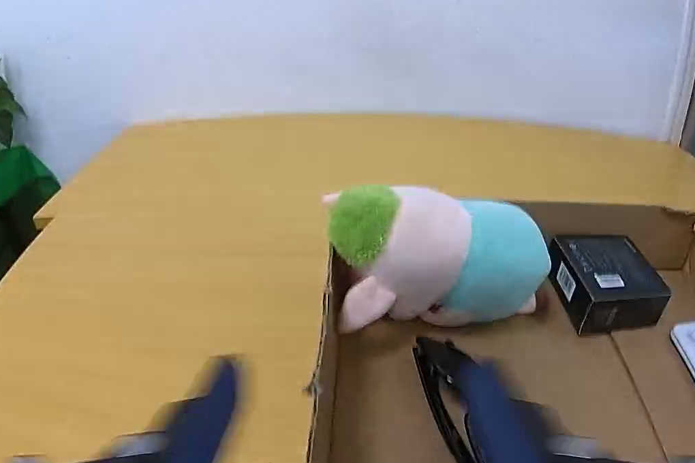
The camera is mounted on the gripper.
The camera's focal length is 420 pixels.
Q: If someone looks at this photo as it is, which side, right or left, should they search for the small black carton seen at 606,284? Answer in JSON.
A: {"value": "right"}
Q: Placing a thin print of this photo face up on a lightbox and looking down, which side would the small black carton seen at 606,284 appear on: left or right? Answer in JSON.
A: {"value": "right"}
